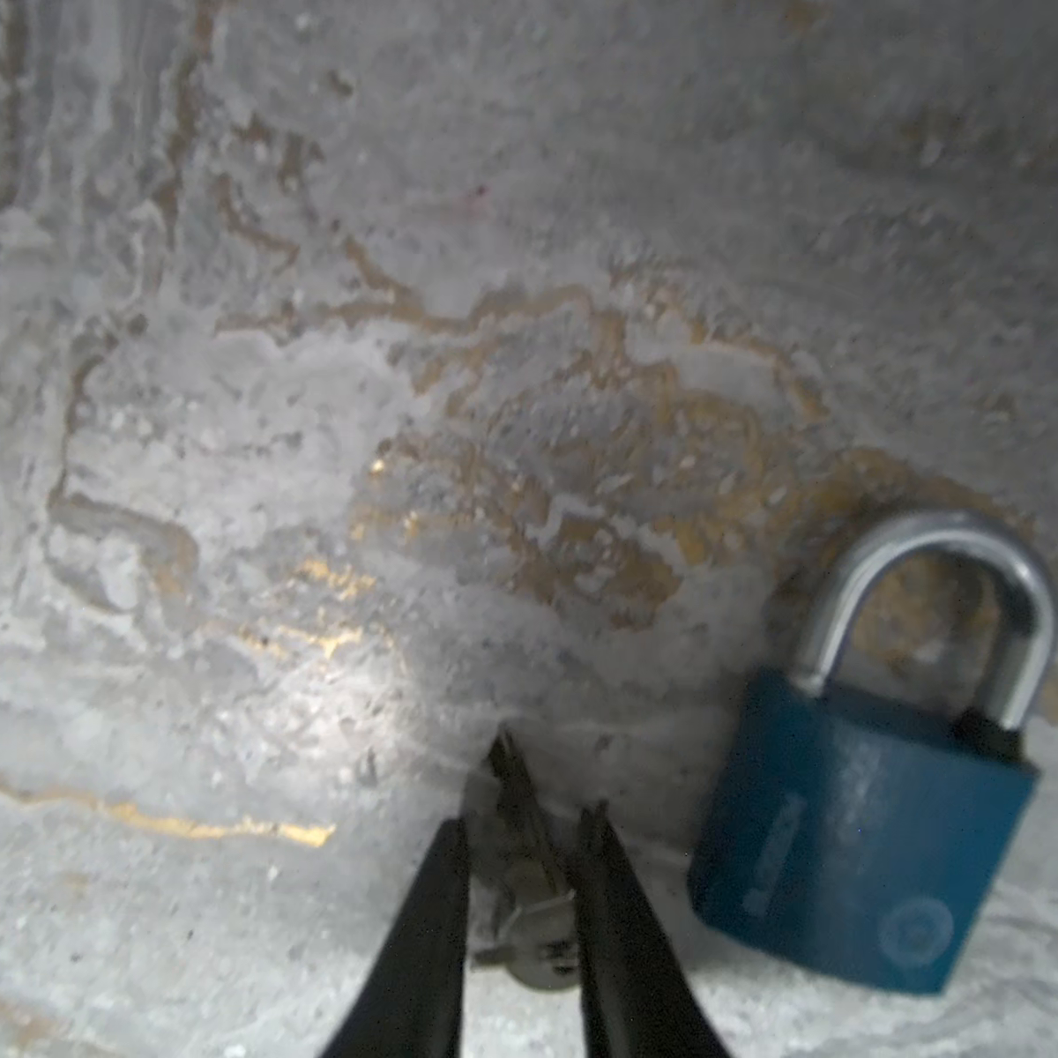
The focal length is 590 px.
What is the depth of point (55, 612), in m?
0.10
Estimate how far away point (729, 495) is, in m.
0.09
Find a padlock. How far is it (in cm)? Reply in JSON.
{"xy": [873, 799], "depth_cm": 7.7}
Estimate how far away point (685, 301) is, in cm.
8.3
